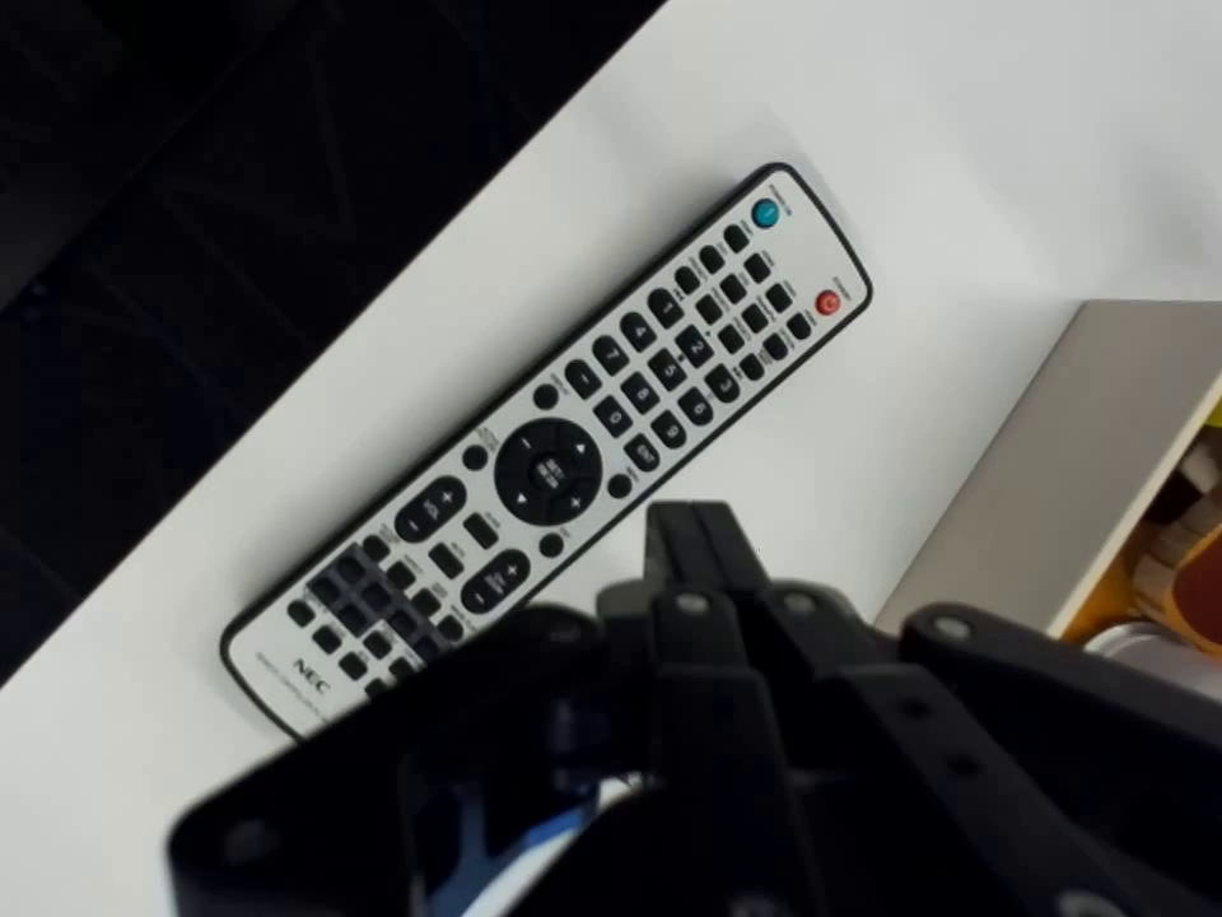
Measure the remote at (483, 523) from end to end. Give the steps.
Actual size ≈ 20.5 cm
Edges: (264, 712), (835, 222)
Size in the image = √((835 − 264)² + (712 − 222)²) = 752 px
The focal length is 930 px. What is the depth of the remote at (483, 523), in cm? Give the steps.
Distance = focal length × actual size / size in the image = 930 × 20.5 / 752 = 25.4 cm
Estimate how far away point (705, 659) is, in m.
0.112
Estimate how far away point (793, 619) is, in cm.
12.4
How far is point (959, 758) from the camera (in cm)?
9.0
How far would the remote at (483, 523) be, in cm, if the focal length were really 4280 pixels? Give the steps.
Distance = focal length × actual size / size in the image = 4280 × 20.5 / 752 = 116.7 cm
